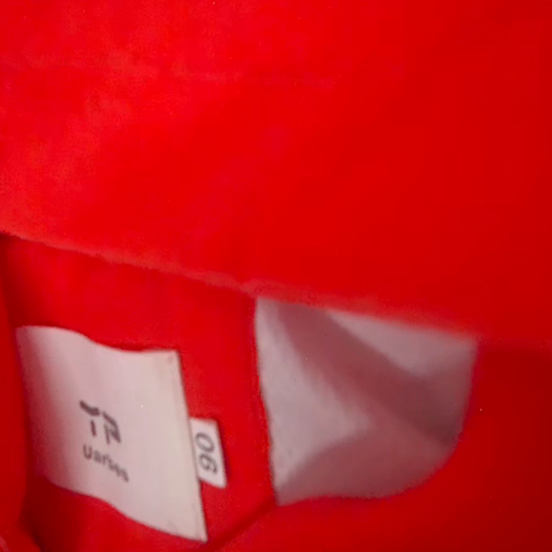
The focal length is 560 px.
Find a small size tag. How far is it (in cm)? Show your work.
Location: (205, 430)
Opposite edges: (202, 419), (213, 485)
Apparent span = √((213 - 202)² + (485 - 419)²) = 67 px
Actual span ≈ 1.0 cm
Distance = focal length · actual span / apparent span = 560 · 1.0 / 67 = 8.4 cm
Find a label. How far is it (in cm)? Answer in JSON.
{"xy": [106, 400], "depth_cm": 10.2}
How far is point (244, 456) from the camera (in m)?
0.09
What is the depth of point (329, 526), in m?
0.08
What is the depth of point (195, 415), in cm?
9.0
